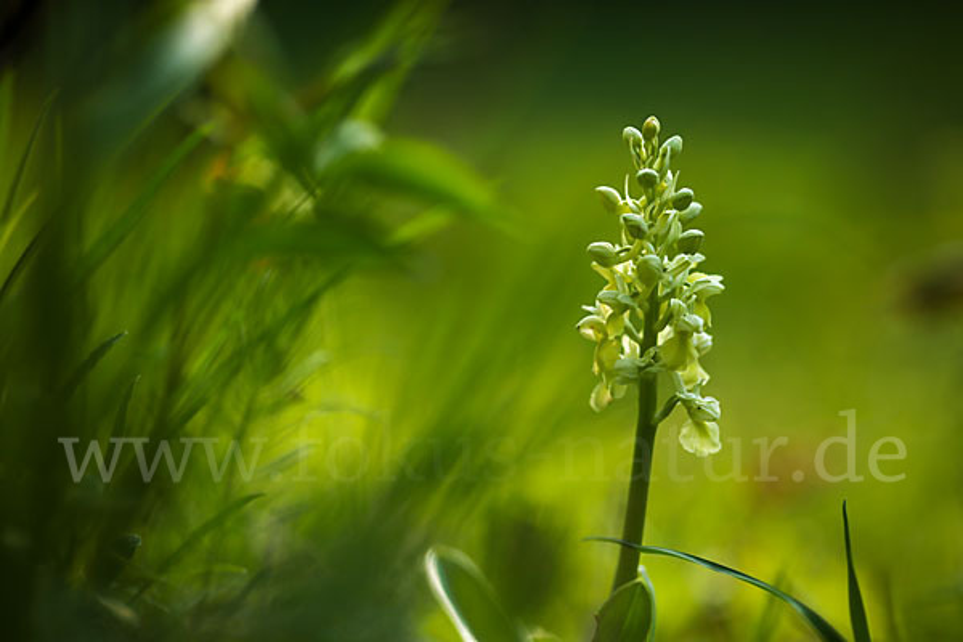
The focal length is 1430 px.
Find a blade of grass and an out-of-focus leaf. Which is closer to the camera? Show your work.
Blade of grass: at (137, 207), depth ≈ 30.8 cm
Out-of-focus leaf: at (312, 241), depth ≈ 34.7 cm
Depths: 30.8 < 34.7
Closer to the camera: blade of grass
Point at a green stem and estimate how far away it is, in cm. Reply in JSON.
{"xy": [641, 463], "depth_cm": 32.7}
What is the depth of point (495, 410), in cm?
30.8
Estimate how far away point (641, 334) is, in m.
0.346
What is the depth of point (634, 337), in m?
0.341
